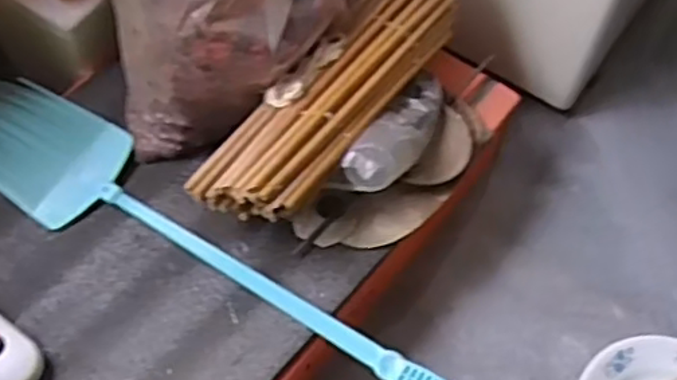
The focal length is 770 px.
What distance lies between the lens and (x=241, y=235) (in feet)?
2.29

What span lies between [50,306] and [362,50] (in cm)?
35.4

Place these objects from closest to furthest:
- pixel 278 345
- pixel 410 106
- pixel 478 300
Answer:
1. pixel 278 345
2. pixel 410 106
3. pixel 478 300

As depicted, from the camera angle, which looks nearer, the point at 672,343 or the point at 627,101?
the point at 672,343

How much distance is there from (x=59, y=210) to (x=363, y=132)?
28.4 centimetres

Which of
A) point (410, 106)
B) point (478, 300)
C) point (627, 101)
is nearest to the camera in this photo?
point (410, 106)

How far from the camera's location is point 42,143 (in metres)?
0.74

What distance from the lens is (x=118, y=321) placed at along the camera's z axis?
25.91 inches

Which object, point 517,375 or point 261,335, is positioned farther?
point 517,375

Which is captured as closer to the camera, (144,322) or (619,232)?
(144,322)

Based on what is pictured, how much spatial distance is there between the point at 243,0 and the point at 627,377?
49.0cm

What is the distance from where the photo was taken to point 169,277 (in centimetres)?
68.0

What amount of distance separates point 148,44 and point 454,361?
410 mm

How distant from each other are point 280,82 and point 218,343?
0.23 metres

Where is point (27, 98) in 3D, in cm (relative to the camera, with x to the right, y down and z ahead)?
(-30.0, -8.7, 76.0)

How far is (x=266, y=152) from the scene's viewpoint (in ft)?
2.09

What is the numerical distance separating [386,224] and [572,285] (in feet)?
0.80

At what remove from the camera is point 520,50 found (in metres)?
0.87

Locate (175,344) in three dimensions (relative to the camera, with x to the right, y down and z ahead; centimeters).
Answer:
(-13.8, 13.1, 64.6)

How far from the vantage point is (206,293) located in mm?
671

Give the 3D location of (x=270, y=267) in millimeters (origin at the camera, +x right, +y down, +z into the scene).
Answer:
(-60, 70, 681)

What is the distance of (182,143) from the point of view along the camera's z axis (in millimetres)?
722

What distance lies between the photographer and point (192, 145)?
0.72 meters
